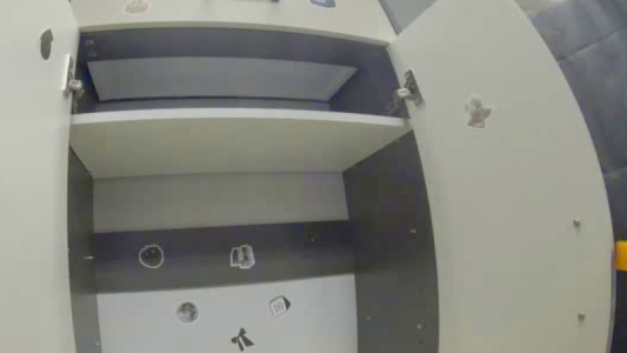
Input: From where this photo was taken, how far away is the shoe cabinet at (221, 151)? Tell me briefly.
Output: I'd say 0.657 meters.
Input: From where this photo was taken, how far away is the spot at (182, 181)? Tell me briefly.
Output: I'd say 0.747 meters.
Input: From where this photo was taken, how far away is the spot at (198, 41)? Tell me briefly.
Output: I'd say 0.589 meters.
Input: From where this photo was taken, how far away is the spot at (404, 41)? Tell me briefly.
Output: I'd say 0.629 meters.
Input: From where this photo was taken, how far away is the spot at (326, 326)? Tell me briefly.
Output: I'd say 0.770 meters.
